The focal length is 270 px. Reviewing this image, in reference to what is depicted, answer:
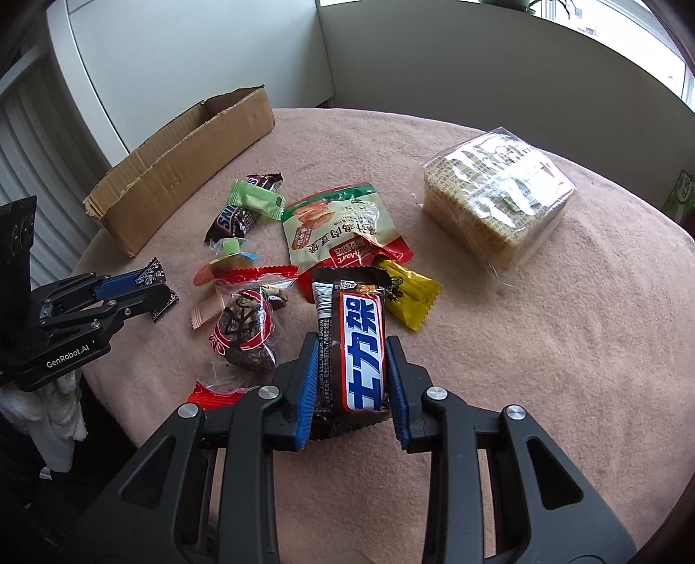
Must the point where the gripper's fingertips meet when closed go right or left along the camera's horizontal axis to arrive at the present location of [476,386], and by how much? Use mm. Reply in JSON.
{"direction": "right", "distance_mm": 62}

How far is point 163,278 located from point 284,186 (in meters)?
0.131

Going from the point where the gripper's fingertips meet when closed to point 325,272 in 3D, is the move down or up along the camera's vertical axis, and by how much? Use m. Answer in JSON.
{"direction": "up", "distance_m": 0.037}

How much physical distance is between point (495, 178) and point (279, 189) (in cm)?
17.6

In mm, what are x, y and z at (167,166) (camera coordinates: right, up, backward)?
(-178, 105, -201)

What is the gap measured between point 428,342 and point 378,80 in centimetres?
75.0

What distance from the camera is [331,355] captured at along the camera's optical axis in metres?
0.102

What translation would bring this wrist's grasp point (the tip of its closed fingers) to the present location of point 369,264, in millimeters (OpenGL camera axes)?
(10, 42, -24)

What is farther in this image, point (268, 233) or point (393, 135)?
point (393, 135)

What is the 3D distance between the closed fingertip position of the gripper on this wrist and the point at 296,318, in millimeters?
38

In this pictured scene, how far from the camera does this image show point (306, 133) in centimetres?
28.0

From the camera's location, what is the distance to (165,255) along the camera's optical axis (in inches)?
7.84

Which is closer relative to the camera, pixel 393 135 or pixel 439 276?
pixel 439 276

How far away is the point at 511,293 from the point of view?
5.47 inches

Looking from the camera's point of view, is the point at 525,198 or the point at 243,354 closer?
the point at 243,354

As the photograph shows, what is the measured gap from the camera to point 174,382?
133 mm

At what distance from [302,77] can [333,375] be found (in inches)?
29.32

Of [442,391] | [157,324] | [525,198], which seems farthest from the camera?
[157,324]

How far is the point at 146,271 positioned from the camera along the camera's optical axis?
17.0cm

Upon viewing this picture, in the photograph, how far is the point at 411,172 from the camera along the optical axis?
21.2 cm

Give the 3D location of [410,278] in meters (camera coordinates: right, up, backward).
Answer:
(0.032, -0.002, -0.139)

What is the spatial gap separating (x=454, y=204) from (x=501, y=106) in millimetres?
604

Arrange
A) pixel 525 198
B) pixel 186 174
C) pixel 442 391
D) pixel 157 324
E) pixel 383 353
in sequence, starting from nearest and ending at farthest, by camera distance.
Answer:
pixel 442 391 → pixel 383 353 → pixel 525 198 → pixel 157 324 → pixel 186 174

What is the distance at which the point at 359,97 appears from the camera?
679 mm

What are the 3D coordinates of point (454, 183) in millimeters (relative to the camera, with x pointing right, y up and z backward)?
(64, 55, -147)

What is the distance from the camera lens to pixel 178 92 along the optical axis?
324 millimetres

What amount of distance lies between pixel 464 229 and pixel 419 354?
7.6 centimetres
